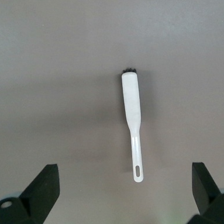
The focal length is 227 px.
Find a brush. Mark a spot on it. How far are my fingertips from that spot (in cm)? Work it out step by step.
Where the fingertips would meet: at (125, 166), depth ≈ 16.4 cm
Brush: at (131, 100), depth ≈ 57.6 cm
Forward = object depth − fingertip depth = 57.6 − 16.4 = 41.2 cm
Right of the fingertips ≈ -1.1 cm
Down from the fingertips ≈ -2.0 cm
Distance = √(forward² + right² + down²) = √(41.2² + (-1.1)² + (-2.0)²) = 41.3 cm
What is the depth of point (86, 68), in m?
0.59
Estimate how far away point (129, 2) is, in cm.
56.3
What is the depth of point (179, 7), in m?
0.57
